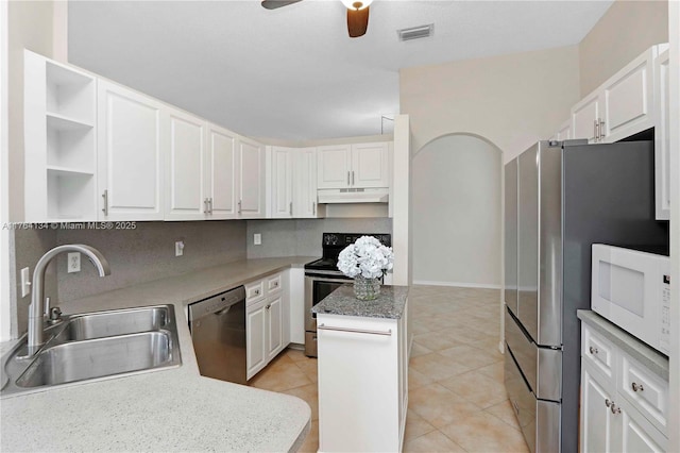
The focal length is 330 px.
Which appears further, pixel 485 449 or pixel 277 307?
pixel 277 307

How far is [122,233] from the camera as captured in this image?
230 cm

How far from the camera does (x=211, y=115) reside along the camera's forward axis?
505 cm

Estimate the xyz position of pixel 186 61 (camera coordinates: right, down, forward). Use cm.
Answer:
(-152, -164, 325)

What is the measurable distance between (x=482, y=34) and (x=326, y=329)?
2829mm

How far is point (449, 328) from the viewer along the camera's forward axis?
4.15 meters

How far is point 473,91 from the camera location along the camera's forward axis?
3.41 meters

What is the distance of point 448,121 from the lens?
350 centimetres

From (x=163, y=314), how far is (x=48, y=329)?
0.46 meters

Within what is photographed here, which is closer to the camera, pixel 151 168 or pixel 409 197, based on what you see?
pixel 151 168

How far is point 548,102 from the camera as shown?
320 centimetres

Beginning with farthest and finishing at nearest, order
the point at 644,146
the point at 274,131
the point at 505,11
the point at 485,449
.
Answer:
the point at 274,131 → the point at 505,11 → the point at 485,449 → the point at 644,146

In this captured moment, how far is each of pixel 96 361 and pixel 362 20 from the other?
2.29 meters

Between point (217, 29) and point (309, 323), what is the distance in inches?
108

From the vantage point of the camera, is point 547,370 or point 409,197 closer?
point 547,370

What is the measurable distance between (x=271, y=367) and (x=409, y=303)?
4.67 feet

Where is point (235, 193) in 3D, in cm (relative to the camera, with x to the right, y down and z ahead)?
(-96, -31, 302)

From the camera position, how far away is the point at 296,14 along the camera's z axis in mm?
2527

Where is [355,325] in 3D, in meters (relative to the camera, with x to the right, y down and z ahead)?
(0.08, 0.54, 1.77)

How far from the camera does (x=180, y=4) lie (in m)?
2.39

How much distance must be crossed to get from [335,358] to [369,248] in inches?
25.0

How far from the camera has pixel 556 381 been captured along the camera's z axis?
5.59 ft

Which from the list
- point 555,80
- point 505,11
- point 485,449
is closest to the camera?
point 485,449
